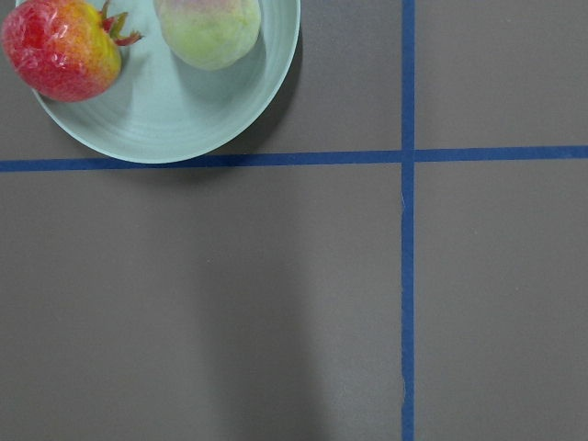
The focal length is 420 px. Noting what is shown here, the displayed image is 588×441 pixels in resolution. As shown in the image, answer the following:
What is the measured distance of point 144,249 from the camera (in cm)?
36.9

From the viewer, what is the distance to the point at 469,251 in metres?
0.35

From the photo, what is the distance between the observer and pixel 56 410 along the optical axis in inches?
15.11

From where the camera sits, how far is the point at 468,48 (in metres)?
0.34

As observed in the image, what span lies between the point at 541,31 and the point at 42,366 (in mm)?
510

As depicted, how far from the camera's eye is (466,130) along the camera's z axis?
341 mm

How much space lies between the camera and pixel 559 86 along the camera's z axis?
0.33 metres

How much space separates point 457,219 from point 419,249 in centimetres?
3.9

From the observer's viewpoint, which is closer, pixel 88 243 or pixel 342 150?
pixel 342 150

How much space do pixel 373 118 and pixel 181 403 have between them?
0.30m

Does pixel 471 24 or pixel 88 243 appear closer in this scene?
pixel 471 24

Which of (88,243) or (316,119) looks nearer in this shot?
(316,119)

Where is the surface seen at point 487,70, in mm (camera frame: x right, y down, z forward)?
(154, -118, 337)

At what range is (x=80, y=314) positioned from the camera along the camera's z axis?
0.38 meters

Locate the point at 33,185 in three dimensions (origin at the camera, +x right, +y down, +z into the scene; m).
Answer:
(-0.231, -0.030, 0.375)

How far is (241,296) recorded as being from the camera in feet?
1.19

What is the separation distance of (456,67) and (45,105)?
0.33 meters

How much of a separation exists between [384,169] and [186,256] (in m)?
0.18

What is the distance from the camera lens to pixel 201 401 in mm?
372

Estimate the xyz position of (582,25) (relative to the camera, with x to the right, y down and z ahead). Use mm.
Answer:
(225, -152, 329)

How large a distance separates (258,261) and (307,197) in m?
0.07
